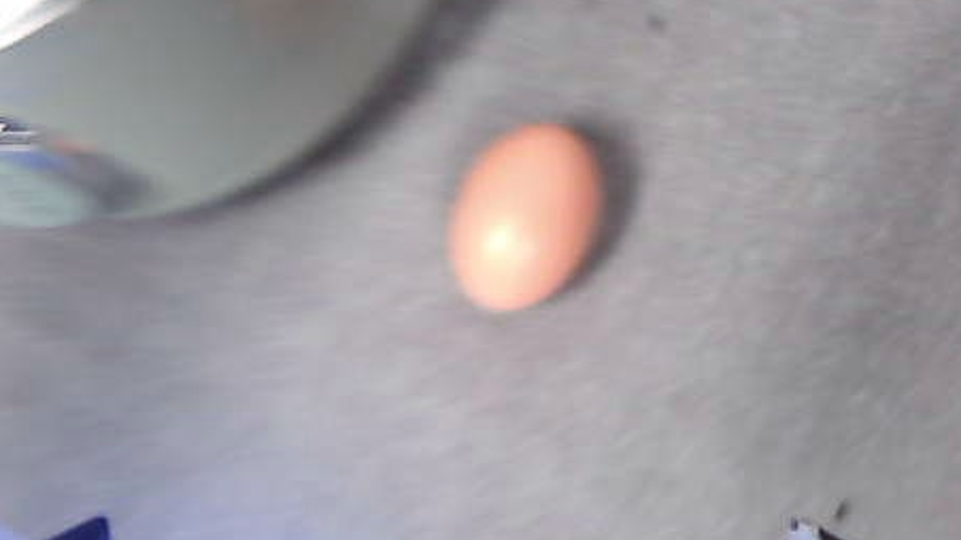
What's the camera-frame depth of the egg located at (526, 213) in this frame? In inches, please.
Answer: approximately 11.4in
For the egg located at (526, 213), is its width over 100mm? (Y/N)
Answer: N
